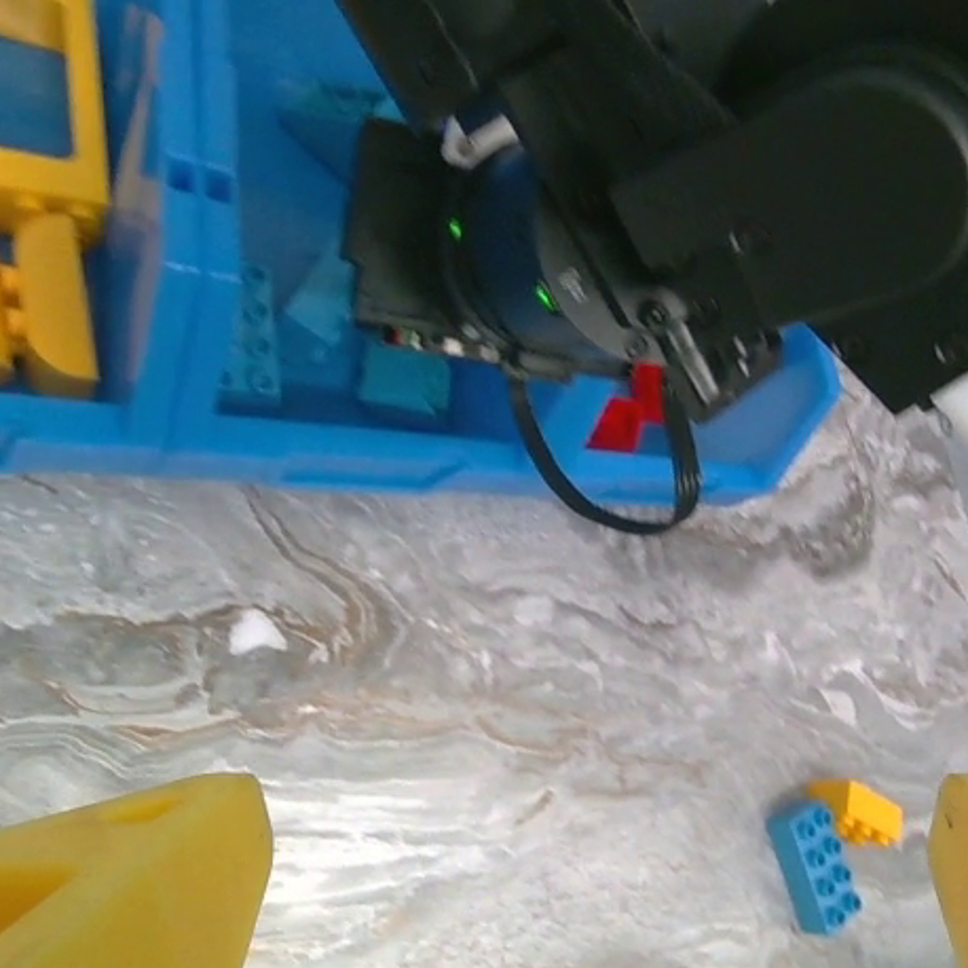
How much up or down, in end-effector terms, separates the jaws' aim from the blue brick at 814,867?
down: 29cm
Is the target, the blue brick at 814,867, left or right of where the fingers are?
right
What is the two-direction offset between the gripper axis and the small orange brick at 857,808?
right: 15cm / down: 28cm
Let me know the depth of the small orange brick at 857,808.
46cm
